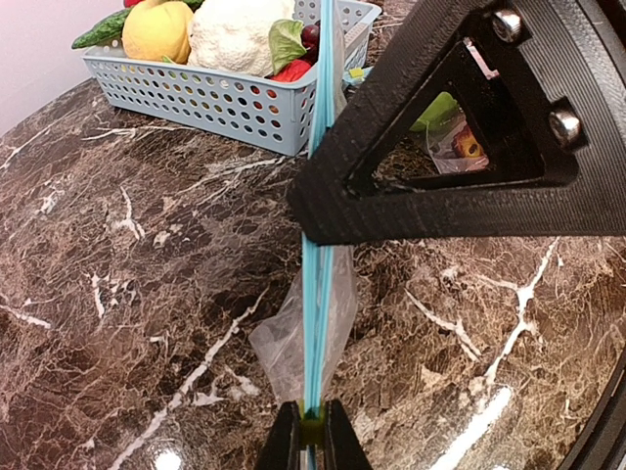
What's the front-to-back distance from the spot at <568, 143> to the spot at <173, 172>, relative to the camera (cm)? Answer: ~24 centimeters.
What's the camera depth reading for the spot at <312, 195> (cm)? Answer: ~8 centimeters.
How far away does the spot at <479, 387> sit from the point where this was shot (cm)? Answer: ~19 centimeters.
